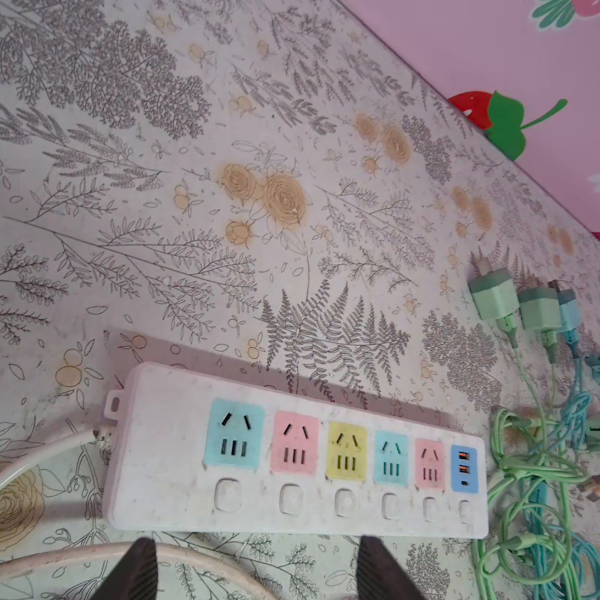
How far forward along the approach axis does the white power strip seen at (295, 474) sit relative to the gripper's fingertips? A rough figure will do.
0.11 m.
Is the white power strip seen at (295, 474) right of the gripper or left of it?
Easy: right.
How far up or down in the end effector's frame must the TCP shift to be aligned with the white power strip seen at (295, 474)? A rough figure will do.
Move 0.08 m down.
